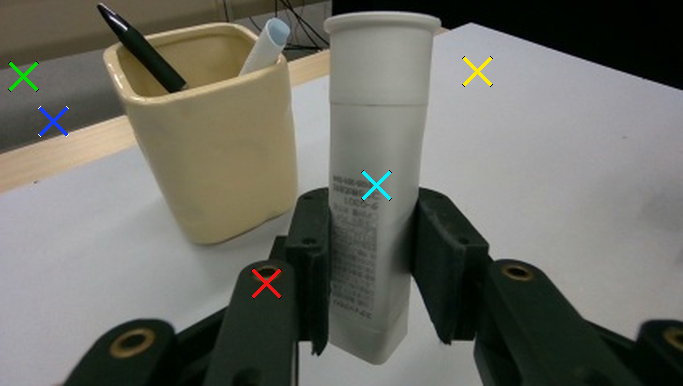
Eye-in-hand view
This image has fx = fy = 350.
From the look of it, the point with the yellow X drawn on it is 438mm from the camera.
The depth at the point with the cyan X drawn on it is 86mm.
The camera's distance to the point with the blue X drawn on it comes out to 1534mm.
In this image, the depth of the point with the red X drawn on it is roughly 67mm.
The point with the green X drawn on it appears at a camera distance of 1818mm.
